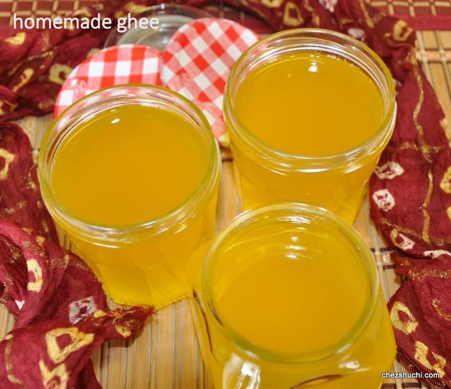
* **the glass jar at pixel <150, 240> breadth:** 8 cm
* **the jar rim at pixel <149, 224> observed depth:** 41 cm
* **width (the glass jar filled with ghee at pixel <133, 188>):** 8 cm
* **width of the jar rim at pixel <149, 224> in scene:** 8 cm
* **the red and white checkered lid at pixel <205, 63> depth from viewpoint:** 52 cm
